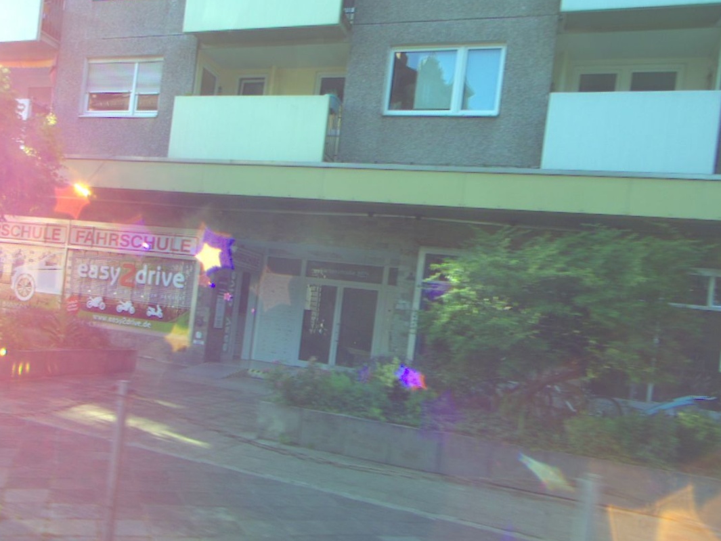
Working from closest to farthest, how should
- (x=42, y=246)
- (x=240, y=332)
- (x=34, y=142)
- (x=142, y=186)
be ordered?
(x=34, y=142) < (x=142, y=186) < (x=42, y=246) < (x=240, y=332)

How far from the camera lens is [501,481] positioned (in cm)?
659

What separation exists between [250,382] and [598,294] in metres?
7.97

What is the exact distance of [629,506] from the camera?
6279 mm

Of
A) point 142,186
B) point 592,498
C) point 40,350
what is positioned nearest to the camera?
point 592,498

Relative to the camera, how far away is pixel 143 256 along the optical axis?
1494 cm

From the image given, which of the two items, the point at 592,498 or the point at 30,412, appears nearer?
the point at 592,498

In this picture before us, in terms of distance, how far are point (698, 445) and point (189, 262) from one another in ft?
35.8

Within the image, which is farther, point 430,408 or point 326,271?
point 326,271

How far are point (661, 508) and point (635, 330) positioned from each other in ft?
5.08

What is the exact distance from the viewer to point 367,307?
16.3 metres

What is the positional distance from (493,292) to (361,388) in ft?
7.80

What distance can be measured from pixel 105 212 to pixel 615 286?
12.0m

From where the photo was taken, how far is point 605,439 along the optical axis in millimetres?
6513

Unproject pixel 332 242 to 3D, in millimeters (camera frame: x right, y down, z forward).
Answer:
(-591, -554, 13782)

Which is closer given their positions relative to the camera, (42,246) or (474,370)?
(474,370)

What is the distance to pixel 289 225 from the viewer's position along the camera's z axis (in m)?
14.1

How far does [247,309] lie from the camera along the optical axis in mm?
17264

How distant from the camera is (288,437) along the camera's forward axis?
7187 millimetres

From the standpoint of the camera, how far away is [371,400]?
7512 mm

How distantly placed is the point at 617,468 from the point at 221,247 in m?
10.1

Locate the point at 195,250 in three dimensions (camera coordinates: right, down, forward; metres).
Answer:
(-3.69, -0.45, 14.67)

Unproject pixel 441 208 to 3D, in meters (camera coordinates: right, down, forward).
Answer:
(1.38, -1.01, 12.03)
